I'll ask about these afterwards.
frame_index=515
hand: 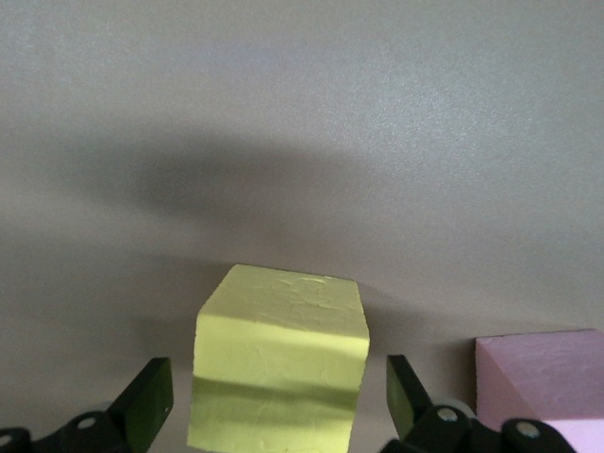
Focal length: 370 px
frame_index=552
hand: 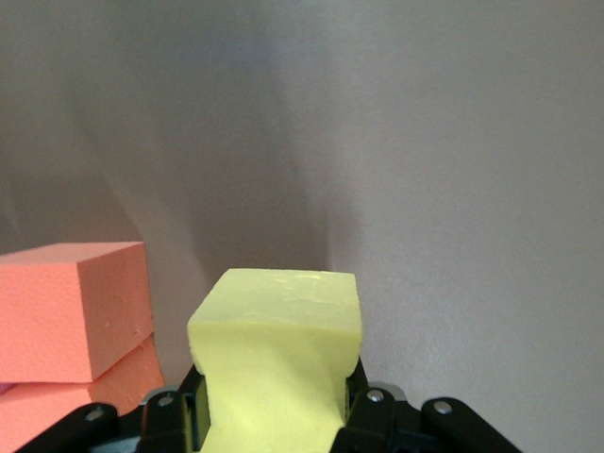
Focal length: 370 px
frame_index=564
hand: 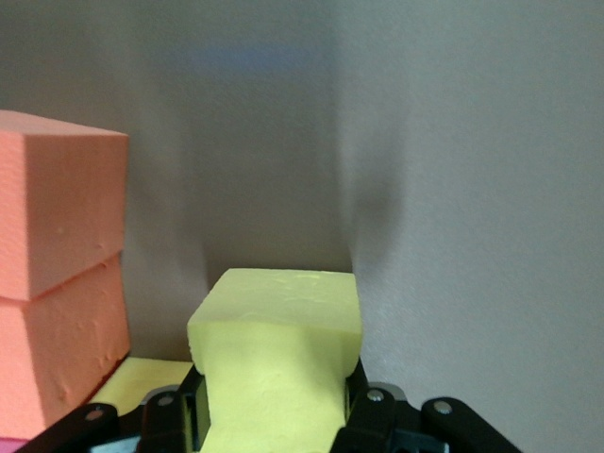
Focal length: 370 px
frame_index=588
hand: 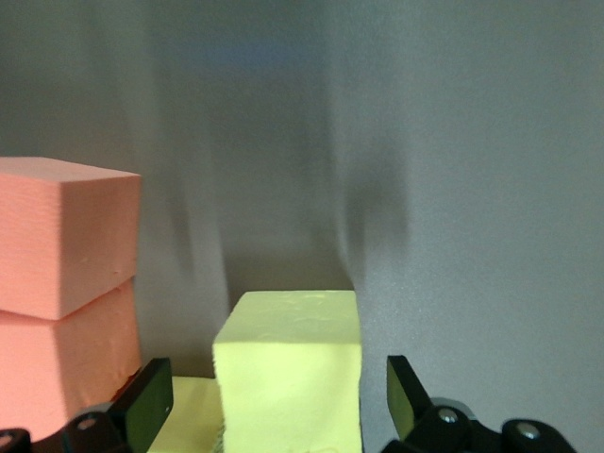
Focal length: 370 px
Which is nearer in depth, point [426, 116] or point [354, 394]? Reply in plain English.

Point [354, 394] is closest.

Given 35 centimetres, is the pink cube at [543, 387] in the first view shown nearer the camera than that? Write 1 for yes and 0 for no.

1

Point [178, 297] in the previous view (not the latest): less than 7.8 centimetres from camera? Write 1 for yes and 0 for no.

0

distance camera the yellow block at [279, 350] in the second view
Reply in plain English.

Somewhere near 12.3 centimetres.

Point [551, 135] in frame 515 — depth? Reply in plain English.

Around 16.2 centimetres.

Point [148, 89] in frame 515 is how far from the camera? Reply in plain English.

Point [148, 89] in frame 515 sits about 16.5 centimetres away.

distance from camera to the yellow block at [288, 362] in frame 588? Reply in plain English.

Estimated at 14.0 centimetres.

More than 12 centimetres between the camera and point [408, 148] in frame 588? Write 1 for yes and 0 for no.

1

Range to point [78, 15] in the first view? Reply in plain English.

The depth is 15.9 centimetres.

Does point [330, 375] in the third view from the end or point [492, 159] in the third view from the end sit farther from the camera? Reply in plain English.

Point [492, 159] in the third view from the end is the more distant one.

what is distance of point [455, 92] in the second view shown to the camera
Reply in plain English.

That's 20.2 centimetres.

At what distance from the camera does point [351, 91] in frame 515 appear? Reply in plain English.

Point [351, 91] in frame 515 sits about 16.2 centimetres away.

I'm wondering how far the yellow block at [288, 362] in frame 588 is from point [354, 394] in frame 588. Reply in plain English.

Roughly 2.8 centimetres in a straight line.

